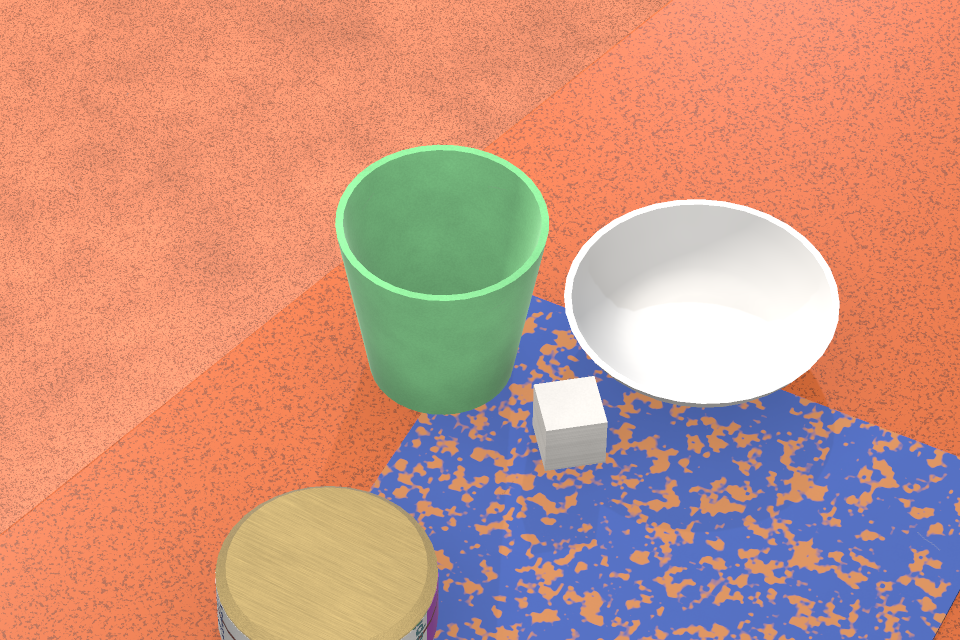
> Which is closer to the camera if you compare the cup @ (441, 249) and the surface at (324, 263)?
cup @ (441, 249)
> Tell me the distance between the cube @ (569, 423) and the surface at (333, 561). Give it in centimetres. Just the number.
12
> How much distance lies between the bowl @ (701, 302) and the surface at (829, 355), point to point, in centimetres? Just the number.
6
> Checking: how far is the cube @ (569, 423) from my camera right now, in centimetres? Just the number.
163
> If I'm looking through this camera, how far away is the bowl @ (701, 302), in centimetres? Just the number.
170
